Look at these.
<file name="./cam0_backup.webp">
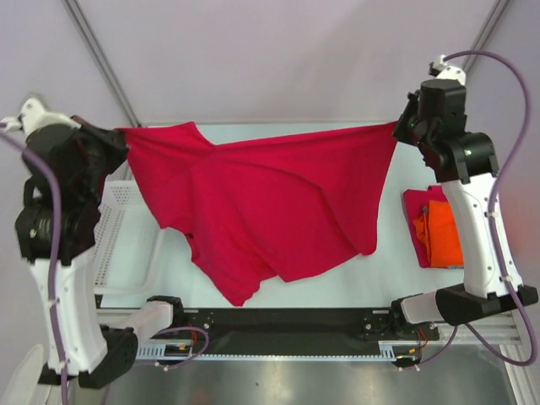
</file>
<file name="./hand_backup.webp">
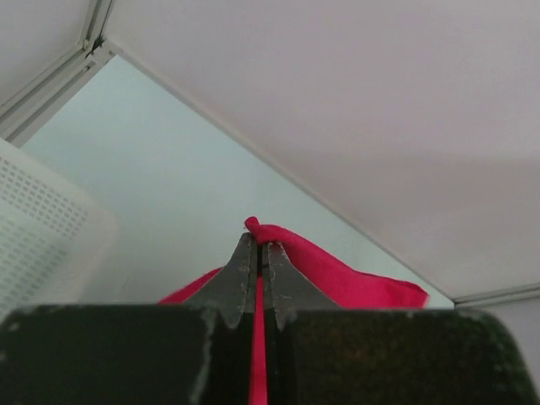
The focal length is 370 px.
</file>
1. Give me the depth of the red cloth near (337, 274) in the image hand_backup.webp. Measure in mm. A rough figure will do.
It's roughly 162 mm from the lens.
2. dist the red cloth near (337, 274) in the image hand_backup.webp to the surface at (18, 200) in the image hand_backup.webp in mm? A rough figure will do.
Roughly 513 mm in a straight line.
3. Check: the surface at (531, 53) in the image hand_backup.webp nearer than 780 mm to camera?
yes
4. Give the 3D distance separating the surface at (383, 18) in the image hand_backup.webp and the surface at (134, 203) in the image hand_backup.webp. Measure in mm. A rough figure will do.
Straight line: 508 mm.
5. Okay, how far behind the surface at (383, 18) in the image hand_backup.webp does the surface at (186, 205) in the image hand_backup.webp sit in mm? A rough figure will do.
123 mm.
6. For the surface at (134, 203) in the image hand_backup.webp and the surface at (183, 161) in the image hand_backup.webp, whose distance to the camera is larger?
The surface at (183, 161) in the image hand_backup.webp is deeper.
